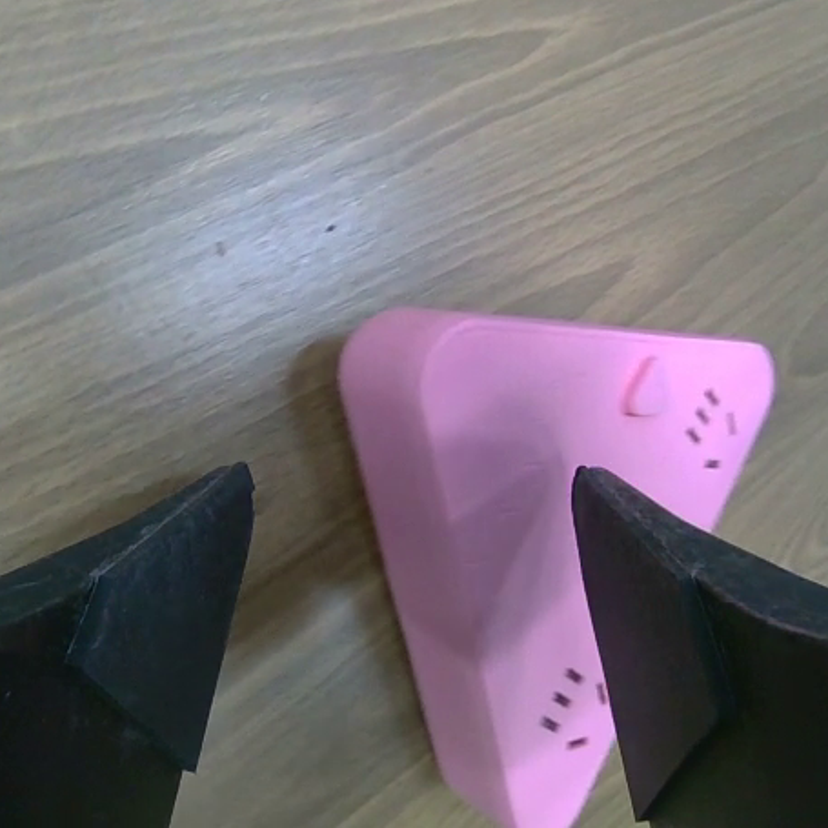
Prompt: State whether the pink triangular socket block @ [477, 414] appears left or right of the gripper.
Response: right

Prompt: How far must I push the gripper forward so the fingertips line up with the pink triangular socket block @ [477, 414]? In cm, please.
Response: approximately 0.7 cm

